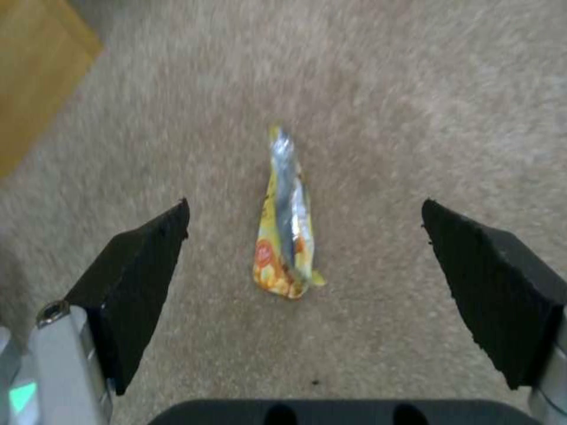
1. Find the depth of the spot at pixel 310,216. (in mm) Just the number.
238
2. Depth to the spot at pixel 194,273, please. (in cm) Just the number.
25.4
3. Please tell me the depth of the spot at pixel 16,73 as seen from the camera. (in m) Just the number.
0.319
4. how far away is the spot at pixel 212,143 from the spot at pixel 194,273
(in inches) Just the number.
3.9
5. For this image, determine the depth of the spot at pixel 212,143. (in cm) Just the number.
29.0
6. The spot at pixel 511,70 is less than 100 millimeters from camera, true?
Nope.
